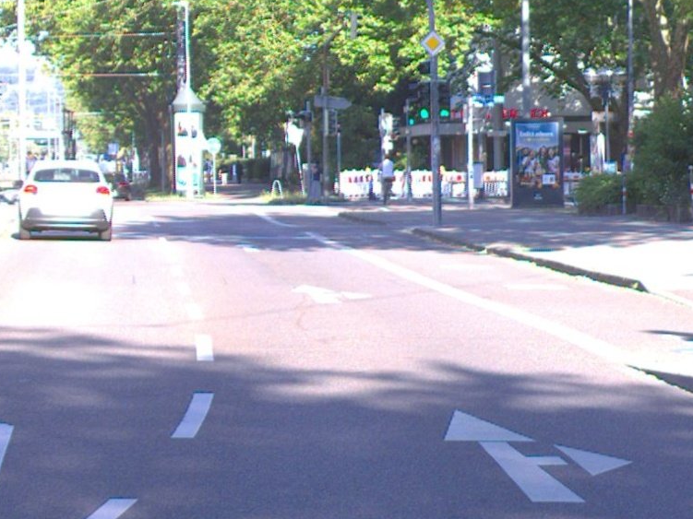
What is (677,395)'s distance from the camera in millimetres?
18701

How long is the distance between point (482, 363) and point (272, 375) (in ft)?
5.74

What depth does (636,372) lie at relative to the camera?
2047 centimetres

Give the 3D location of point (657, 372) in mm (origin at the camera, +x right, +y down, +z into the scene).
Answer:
(2020, 736, 20481)

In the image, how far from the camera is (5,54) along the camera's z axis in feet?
224

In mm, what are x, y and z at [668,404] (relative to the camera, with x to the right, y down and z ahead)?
(1856, 834, 18207)

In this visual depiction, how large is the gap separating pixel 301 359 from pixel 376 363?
0.73m

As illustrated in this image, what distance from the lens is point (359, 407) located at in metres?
17.7

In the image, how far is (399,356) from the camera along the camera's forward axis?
71.1 ft

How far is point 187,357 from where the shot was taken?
21175mm

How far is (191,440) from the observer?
15.6m

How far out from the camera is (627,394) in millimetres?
18968

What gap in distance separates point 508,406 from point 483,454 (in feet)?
8.86

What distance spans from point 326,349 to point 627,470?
317 inches

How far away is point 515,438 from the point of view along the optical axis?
626 inches

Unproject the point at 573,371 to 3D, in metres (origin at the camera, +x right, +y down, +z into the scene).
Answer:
(1.48, 0.73, 20.56)
